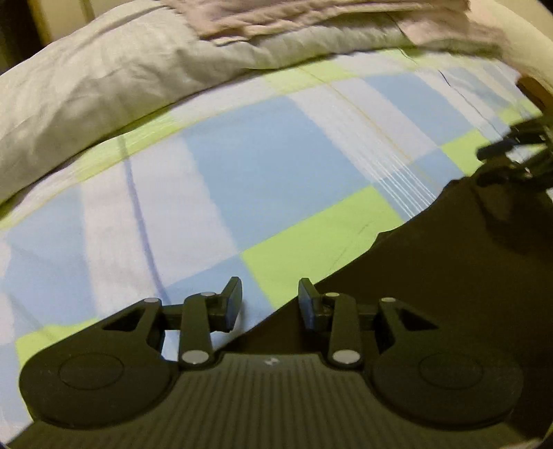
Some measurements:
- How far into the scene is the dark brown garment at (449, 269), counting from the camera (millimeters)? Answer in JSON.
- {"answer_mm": 185}
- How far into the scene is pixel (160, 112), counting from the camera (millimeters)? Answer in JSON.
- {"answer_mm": 279}
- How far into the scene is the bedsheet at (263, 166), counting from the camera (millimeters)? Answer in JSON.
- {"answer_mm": 247}
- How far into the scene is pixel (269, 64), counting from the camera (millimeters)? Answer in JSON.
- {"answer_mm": 304}
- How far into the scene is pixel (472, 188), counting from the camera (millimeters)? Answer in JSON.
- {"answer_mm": 215}
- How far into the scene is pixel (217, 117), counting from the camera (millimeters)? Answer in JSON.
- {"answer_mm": 275}
